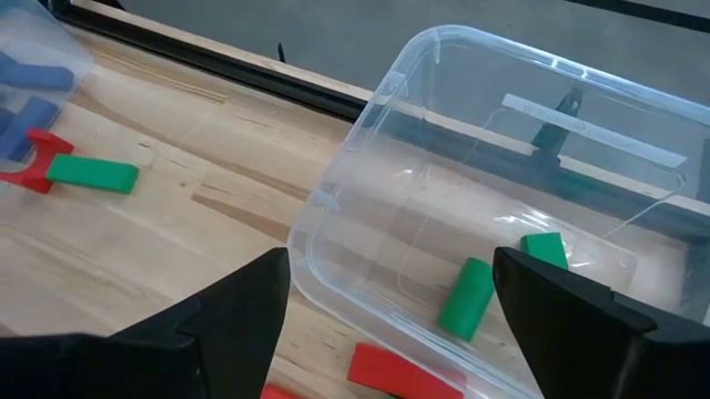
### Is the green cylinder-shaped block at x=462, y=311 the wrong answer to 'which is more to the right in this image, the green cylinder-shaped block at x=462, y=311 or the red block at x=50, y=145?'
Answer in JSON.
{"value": "no"}

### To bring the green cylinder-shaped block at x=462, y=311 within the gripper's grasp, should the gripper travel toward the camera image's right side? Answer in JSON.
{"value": "yes"}

